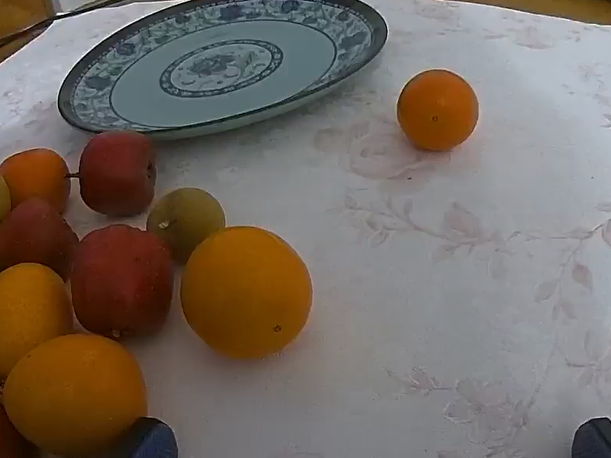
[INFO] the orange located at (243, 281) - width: 3.5 centimeters
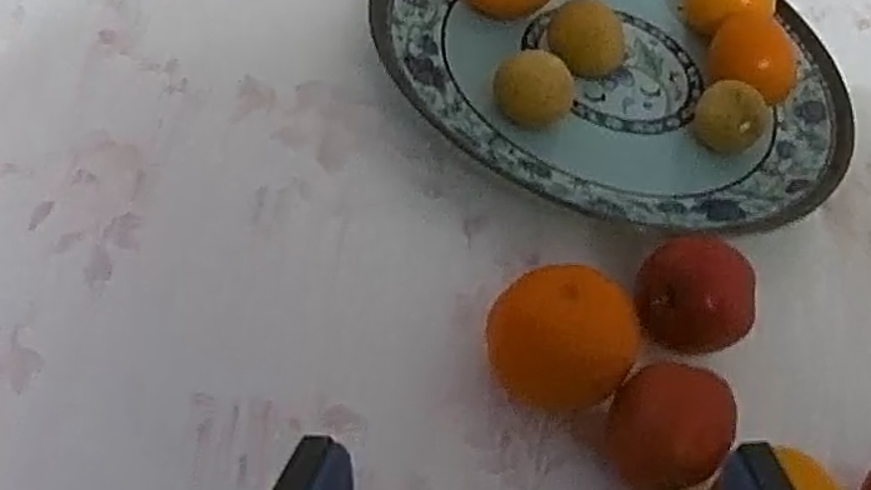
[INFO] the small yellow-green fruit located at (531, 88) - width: 2.4 centimeters
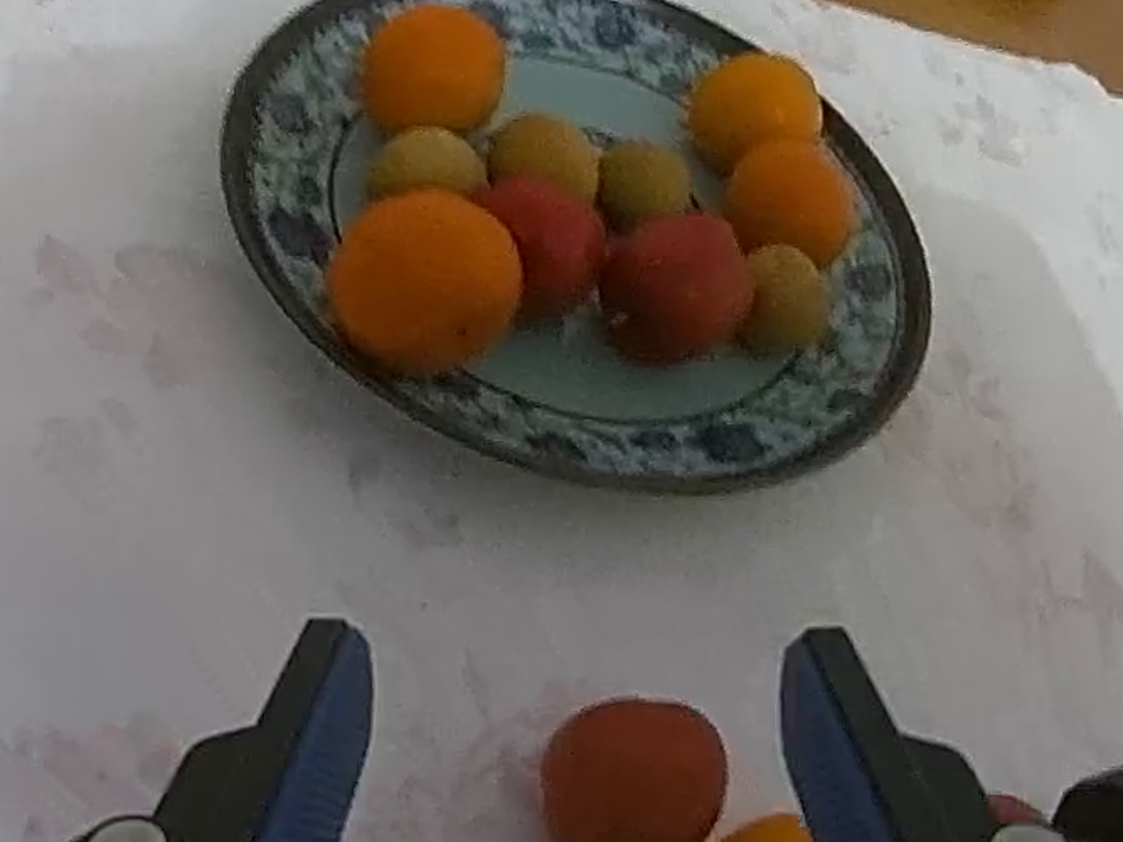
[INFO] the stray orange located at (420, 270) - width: 3.6 centimeters
